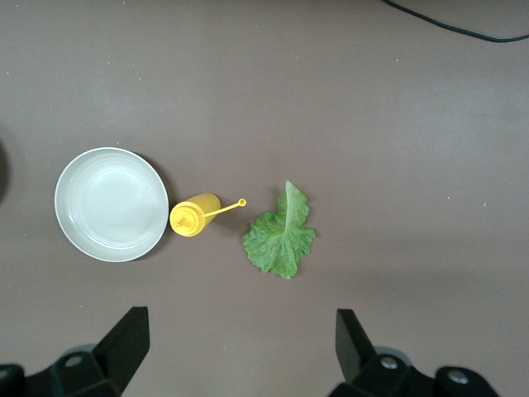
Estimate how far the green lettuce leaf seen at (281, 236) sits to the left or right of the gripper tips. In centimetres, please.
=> The lateral offset of the green lettuce leaf seen at (281, 236) from the gripper fingertips is 4.0 cm to the right.
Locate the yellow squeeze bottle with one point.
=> (192, 217)
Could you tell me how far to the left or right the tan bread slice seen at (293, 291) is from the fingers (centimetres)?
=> I can't see the tan bread slice here.
